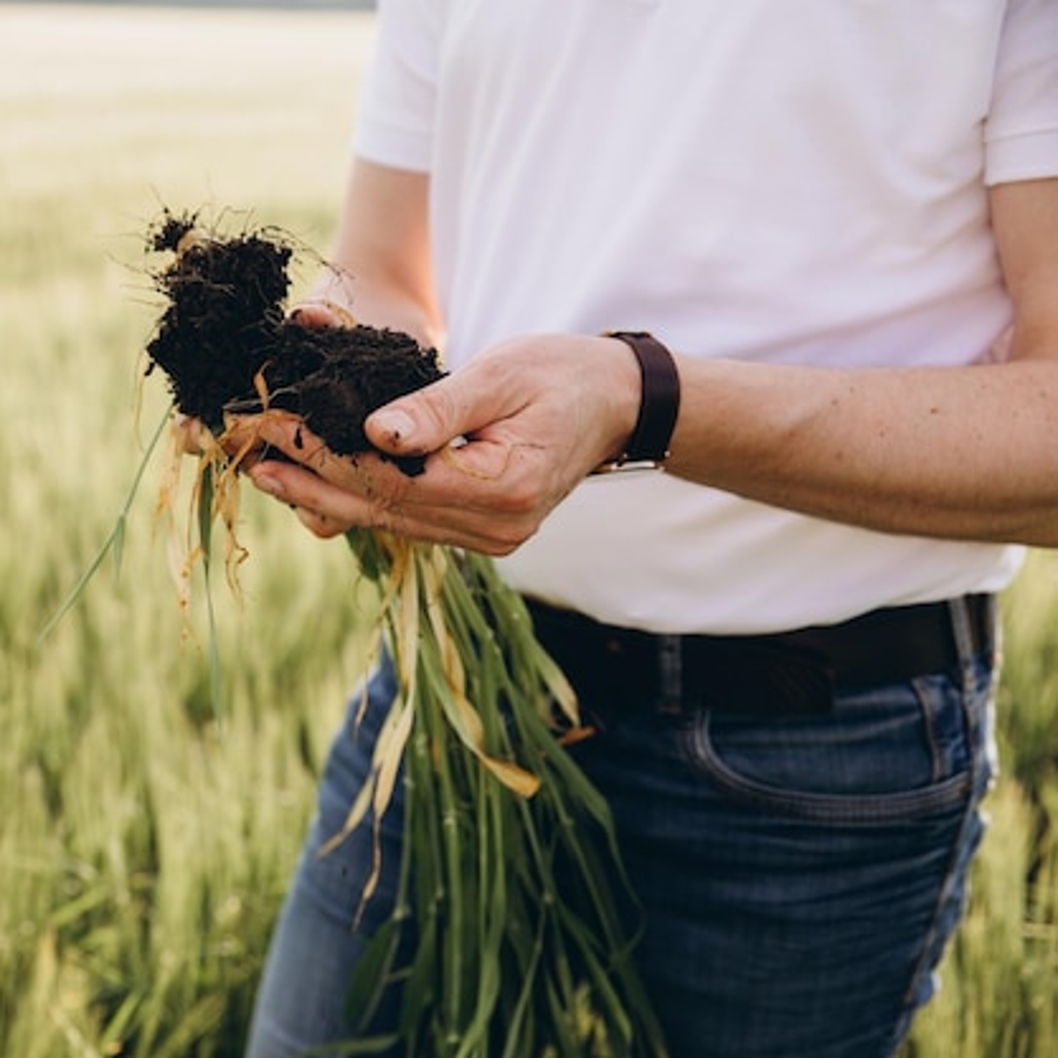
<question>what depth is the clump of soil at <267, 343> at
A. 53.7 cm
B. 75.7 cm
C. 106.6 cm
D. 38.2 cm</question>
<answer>C</answer>
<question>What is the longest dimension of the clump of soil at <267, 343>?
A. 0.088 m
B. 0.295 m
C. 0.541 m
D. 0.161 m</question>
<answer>D</answer>
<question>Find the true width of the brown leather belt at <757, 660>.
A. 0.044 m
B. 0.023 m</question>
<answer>A</answer>
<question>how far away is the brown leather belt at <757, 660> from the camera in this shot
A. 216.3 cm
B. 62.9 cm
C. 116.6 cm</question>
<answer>C</answer>
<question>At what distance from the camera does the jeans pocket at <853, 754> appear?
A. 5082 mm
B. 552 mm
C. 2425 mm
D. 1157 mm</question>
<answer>D</answer>
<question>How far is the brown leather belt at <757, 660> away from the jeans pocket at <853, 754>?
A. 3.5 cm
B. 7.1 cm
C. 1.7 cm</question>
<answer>B</answer>
